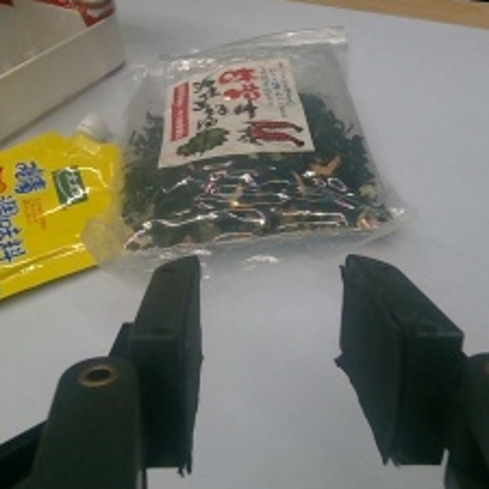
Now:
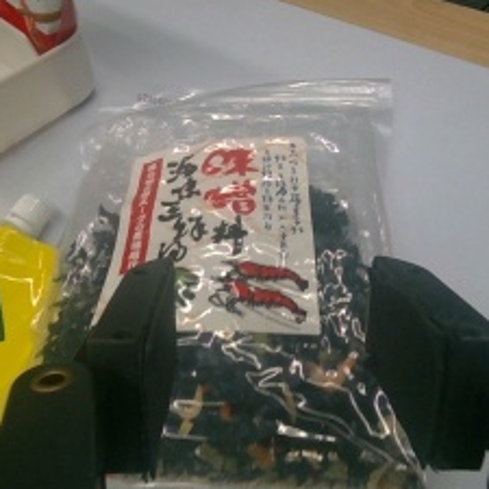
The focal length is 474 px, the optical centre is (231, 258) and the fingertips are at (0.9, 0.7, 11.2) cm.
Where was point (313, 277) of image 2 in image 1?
[305, 125]
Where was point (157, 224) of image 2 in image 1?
[192, 113]
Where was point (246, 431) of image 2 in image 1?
[274, 201]
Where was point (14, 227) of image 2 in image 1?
[83, 134]
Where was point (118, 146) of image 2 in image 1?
[153, 80]
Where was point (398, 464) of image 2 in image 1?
[374, 208]
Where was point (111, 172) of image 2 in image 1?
[151, 95]
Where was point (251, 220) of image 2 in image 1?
[258, 102]
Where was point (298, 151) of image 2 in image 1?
[285, 66]
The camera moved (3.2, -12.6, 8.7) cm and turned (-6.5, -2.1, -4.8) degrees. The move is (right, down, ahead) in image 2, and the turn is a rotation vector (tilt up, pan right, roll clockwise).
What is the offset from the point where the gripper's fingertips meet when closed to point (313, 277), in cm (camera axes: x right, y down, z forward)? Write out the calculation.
Match in image 1: (305, 125)
Lens distortion: small
With the camera's turn undone = (305, 125) rotated by (6.5, 2.1, 4.8) degrees = (340, 72)
Disparity in y = 72 − 277 = -205 px
Pixels from centre = 72 − 258 = -186 px
Depth = (focal length × move down − pixels from centre × move ahead) / disparity = (474 × (-12.6) − (-186) × 8.7) / (-205) = (-5972.4 − (-1618.2)) / (-205) = -4354.2 / (-205) = 21.2 cm
Right of the camera = (x − centre x) × depth / focal length = (313 − 231) × 21.2 / 474 = 3.7 cm
Down from the camera = (y − centre y) × depth / focal length = (277 − 258) × 21.2 / 474 = 0.8 cm
From the fingertips = (right, down, depth) − fingertips = (3.7, 0.8, 21.2) − (0.9, 0.7, 11.2) = (2.8, 0.1, 10.0) cm
Is that point where the fingertips would close? no
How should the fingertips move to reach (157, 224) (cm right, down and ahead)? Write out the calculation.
Match in image 1: (192, 113)
Lens distortion: small
With the camera's turn undone = (192, 113) rotated by (6.5, 2.1, 4.8) degrees = (223, 50)
Disparity in y = 50 − 224 = -174 px
Pixels from centre = 50 − 258 = -208 px
Depth = (focal length × move down − pixels from centre × move ahead) / disparity = (474 × (-12.6) − (-208) × 8.7) / (-174) = (-5972.4 − (-1809.6)) / (-174) = -4162.8 / (-174) = 23.9 cm
Right of the camera = (x − centre x) × depth / focal length = (157 − 231) × 23.9 / 474 = -3.7 cm
Down from the camera = (y − centre y) × depth / focal length = (224 − 258) × 23.9 / 474 = -1.7 cm
From the fingertips = (right, down, depth) − fingertips = (-3.7, -1.7, 23.9) − (0.9, 0.7, 11.2) = (-4.6, -2.4, 12.7) cm
Is that point where the fingertips would close? no
